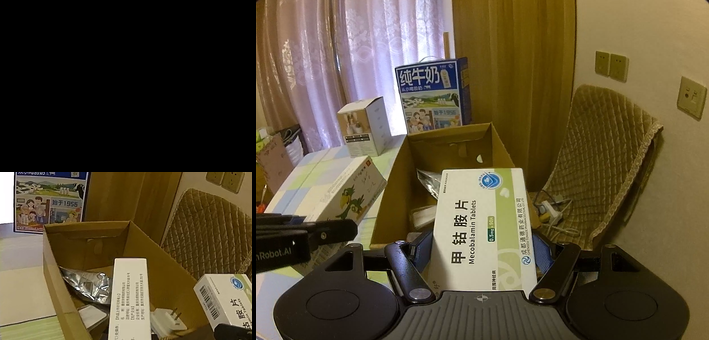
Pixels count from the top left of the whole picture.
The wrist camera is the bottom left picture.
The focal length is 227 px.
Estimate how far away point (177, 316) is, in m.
0.411
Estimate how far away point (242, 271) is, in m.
0.687
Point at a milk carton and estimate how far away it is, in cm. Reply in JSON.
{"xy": [53, 188], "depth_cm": 56.9}
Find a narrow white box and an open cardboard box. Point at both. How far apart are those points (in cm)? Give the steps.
Narrow white box: pixel (130, 322), depth ≈ 13.4 cm
Open cardboard box: pixel (62, 285), depth ≈ 30.4 cm
Gap in the image plane ≈ 9.7 cm
Depth gap = 30.4 − 13.4 = 17.0 cm
Straight-line distance = √(gap in the image plane² + depth gap²) = √(9.7² + 17.0²) = 19.6 cm
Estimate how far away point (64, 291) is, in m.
0.306
